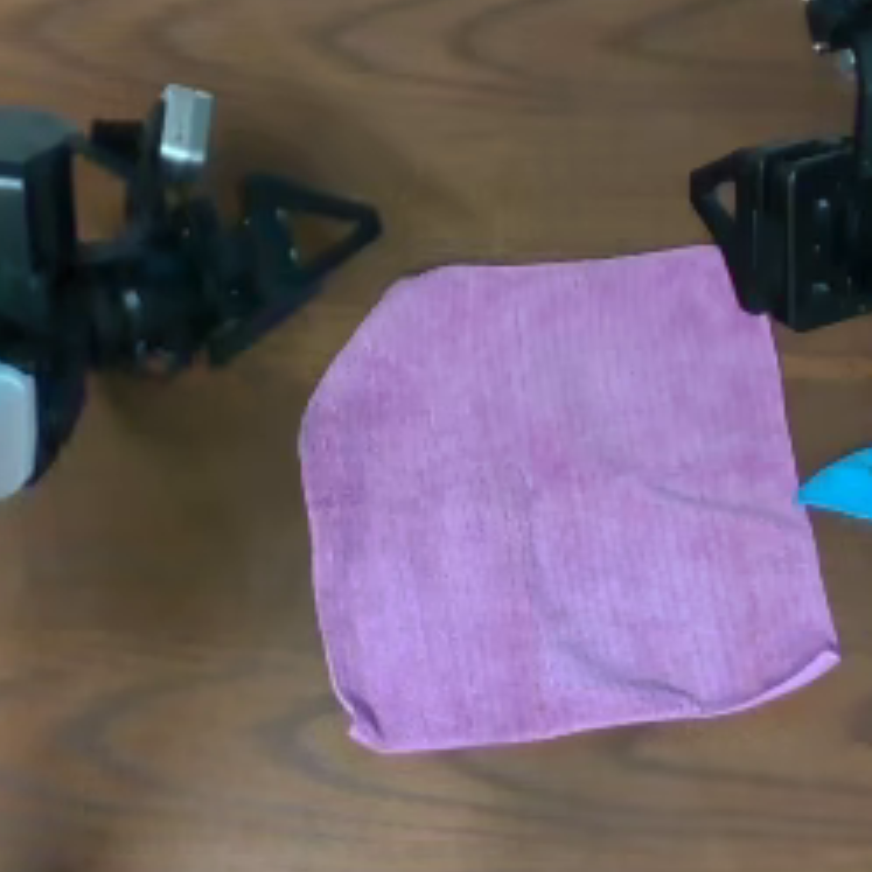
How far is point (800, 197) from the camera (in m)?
0.575
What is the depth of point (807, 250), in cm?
58.4
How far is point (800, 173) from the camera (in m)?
0.571
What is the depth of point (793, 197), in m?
0.573
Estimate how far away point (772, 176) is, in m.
0.581
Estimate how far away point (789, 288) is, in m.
0.588
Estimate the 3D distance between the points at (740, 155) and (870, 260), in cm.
6.3
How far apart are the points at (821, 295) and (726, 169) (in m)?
0.067
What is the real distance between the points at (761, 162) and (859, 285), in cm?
5.9
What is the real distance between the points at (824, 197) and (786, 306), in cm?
4.2
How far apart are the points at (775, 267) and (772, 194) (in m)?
0.034
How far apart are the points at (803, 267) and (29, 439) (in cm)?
32.8
